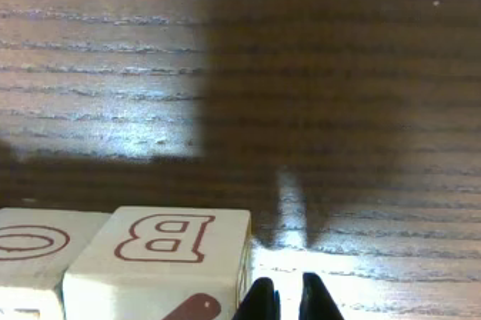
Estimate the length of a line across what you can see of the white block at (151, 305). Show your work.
Real size ≈ 2.9 cm
Edge pixels: (66, 305), (236, 305)
Size in the image = 236 - 66 = 170 px
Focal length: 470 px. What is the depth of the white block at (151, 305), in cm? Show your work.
Distance = focal length · real size / size in the image = 470 · 2.9 / 170 = 8.0 cm
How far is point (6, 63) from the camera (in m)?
0.10
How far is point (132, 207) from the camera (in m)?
0.10
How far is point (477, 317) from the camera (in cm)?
11.3
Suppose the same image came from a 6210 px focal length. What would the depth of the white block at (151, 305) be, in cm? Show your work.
Distance = focal length · real size / size in the image = 6210 · 2.9 / 170 = 105.9 cm
